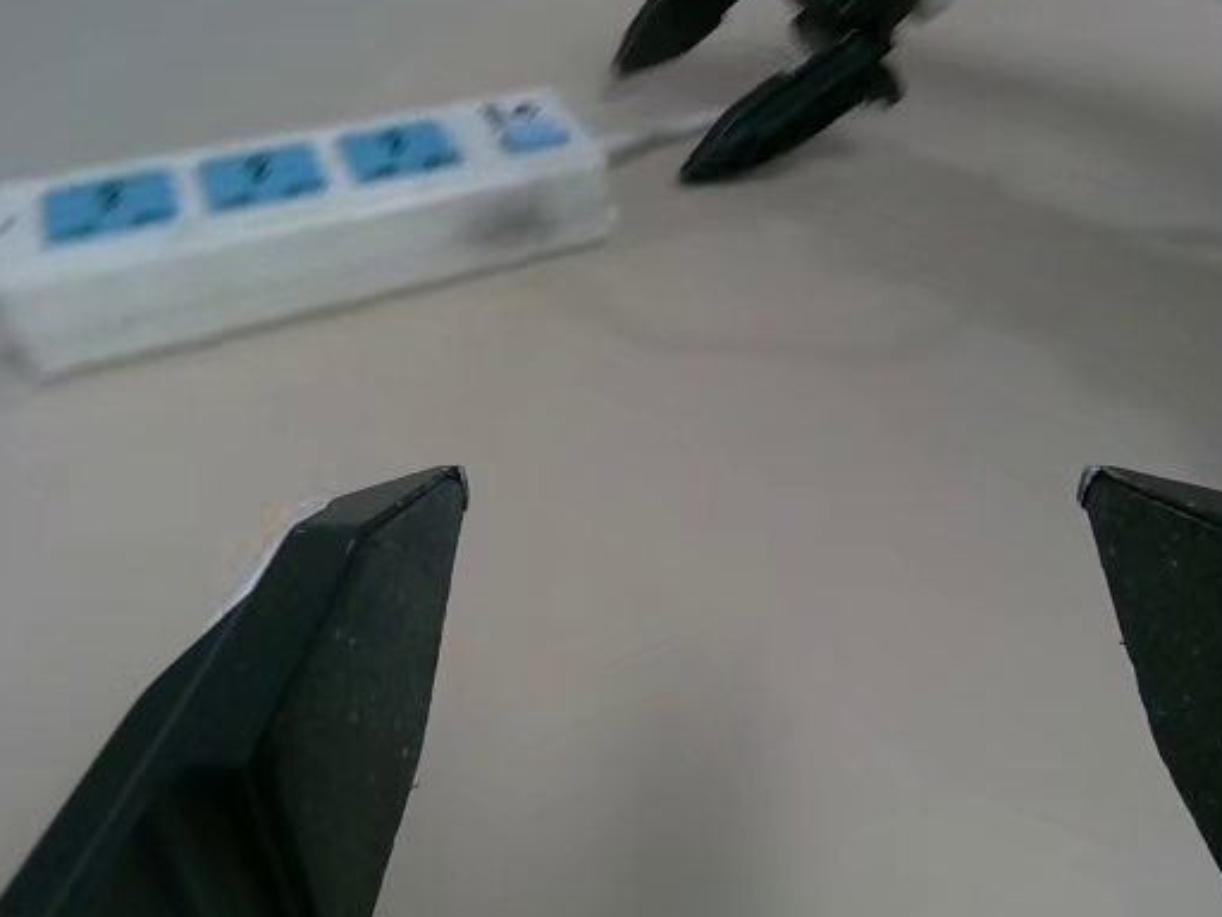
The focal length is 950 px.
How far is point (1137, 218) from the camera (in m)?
0.343
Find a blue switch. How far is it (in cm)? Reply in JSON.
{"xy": [285, 173], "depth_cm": 28.7}
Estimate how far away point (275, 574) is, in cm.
7.2
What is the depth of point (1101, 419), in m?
0.264
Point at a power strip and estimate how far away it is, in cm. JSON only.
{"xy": [125, 259], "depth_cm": 25.4}
